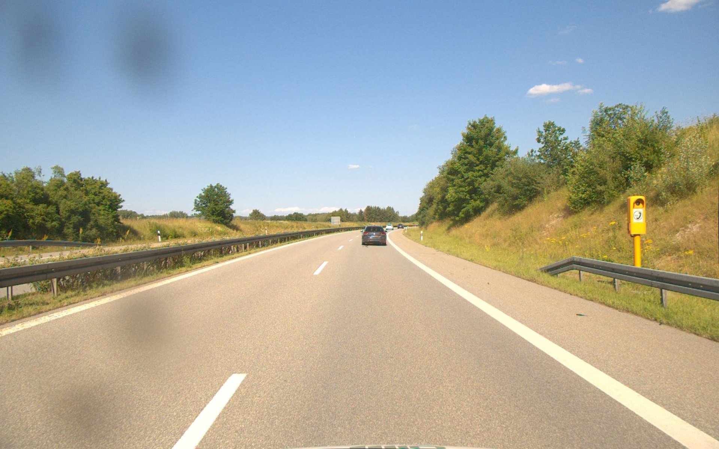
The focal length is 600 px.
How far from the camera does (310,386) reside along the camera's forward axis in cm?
573

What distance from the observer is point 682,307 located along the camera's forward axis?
9997mm

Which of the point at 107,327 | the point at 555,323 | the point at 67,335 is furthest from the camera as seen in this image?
the point at 555,323

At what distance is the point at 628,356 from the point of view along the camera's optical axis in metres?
7.18

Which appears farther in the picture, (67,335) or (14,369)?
(67,335)

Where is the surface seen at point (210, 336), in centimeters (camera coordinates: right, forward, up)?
(-209, 816, -148)

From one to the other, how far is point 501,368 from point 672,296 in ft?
23.1

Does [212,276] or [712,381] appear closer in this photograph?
[712,381]

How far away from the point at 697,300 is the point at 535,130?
3858 cm

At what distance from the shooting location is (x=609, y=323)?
9594 millimetres

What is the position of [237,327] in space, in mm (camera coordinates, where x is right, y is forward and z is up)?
(-1858, 8815, -1490)

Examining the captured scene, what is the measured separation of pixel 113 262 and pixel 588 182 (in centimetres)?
2437

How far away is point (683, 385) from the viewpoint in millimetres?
5866

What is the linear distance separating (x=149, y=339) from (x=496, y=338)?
4654 millimetres

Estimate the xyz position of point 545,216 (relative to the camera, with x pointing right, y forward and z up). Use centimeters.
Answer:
(1114, 3754, 25)

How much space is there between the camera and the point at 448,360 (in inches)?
271

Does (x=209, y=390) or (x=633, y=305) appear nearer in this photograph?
(x=209, y=390)

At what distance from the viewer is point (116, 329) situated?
28.5ft

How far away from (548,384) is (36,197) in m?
46.5

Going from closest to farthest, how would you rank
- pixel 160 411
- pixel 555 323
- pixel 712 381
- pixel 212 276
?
pixel 160 411 → pixel 712 381 → pixel 555 323 → pixel 212 276

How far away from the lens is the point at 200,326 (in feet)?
29.2

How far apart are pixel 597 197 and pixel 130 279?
76.9 ft

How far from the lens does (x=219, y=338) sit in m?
8.06
